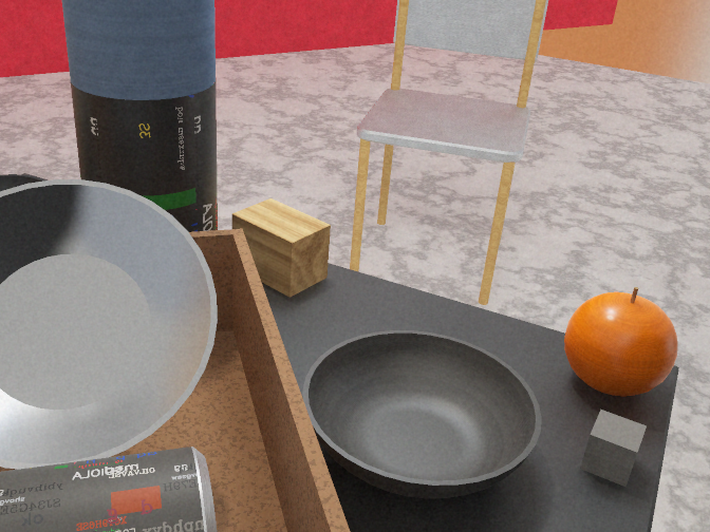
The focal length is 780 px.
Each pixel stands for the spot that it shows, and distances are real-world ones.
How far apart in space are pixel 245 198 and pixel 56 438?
2.410 metres

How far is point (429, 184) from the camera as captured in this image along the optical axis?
2.946 meters

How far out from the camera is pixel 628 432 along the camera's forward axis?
0.427 m

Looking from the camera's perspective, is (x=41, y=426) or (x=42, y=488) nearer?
(x=42, y=488)

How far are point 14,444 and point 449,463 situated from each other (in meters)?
0.219

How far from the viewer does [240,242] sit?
47.3 centimetres

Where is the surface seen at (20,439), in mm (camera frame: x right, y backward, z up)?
(-146, -337, -76)

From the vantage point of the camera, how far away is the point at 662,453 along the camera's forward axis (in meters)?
0.453

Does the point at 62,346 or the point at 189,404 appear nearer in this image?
the point at 62,346

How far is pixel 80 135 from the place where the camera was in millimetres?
470

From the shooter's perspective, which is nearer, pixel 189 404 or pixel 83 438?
pixel 83 438

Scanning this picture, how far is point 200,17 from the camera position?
444 millimetres

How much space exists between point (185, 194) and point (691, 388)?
5.852 feet

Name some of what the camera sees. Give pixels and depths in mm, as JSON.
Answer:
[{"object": "bowl", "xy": [421, 413], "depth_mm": 458}, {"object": "block", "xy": [285, 245], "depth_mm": 545}, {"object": "cube", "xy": [613, 448], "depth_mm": 419}, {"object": "plate", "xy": [53, 324], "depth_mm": 374}]

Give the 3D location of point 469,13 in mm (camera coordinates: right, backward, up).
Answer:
(325, -2249, 721)

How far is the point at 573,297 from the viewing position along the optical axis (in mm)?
2307

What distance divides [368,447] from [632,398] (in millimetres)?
177

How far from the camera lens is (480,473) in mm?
414
